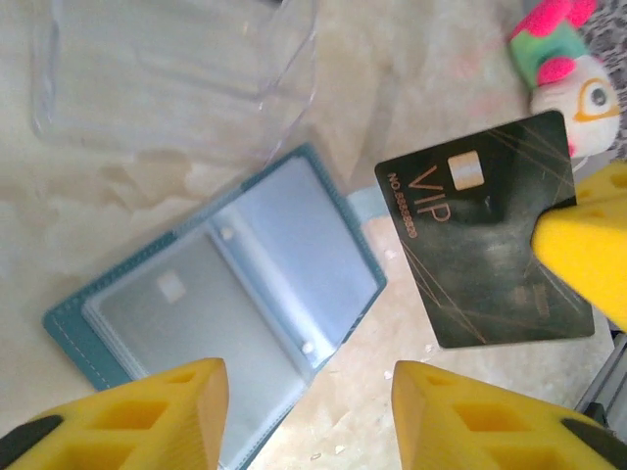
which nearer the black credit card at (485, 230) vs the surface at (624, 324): The surface at (624, 324).
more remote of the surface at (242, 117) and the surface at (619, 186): The surface at (242, 117).
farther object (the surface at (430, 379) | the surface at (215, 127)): The surface at (215, 127).
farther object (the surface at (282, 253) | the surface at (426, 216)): The surface at (282, 253).
